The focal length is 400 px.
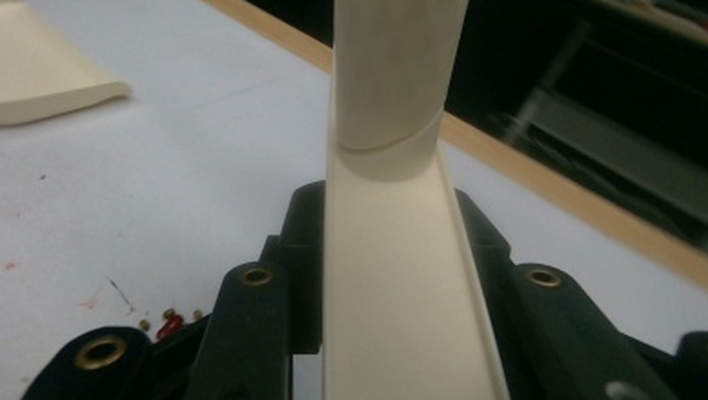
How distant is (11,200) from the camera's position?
206mm

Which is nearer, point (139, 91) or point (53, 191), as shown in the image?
point (53, 191)

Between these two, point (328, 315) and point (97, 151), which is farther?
point (97, 151)

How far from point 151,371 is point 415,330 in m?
0.043

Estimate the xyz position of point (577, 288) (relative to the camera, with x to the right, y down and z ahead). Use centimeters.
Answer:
(3.9, 1.6, 7.0)

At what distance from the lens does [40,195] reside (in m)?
0.213

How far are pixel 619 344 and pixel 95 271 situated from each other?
0.213 m

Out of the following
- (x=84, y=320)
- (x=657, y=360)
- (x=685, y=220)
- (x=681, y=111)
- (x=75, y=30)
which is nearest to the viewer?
(x=657, y=360)

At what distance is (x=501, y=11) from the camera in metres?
1.432

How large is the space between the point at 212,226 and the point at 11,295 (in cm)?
9.5

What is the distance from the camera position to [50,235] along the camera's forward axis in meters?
0.198

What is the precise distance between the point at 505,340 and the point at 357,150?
55 mm

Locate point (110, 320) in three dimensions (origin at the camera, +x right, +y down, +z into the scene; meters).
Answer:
(-0.111, 0.055, 0.176)

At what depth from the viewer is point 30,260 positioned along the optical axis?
0.608 feet

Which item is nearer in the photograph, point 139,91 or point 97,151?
point 97,151

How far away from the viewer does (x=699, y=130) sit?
4.024 ft

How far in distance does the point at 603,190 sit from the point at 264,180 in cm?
162.3

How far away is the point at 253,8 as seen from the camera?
1.753 ft

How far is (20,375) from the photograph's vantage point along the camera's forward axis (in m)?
0.151

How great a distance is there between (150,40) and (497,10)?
4.553 feet

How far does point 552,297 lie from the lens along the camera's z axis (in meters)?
0.067

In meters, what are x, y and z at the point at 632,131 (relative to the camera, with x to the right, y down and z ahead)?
(0.925, -0.227, 1.334)

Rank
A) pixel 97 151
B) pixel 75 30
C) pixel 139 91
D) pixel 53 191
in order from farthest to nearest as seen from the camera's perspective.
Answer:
pixel 75 30, pixel 139 91, pixel 97 151, pixel 53 191
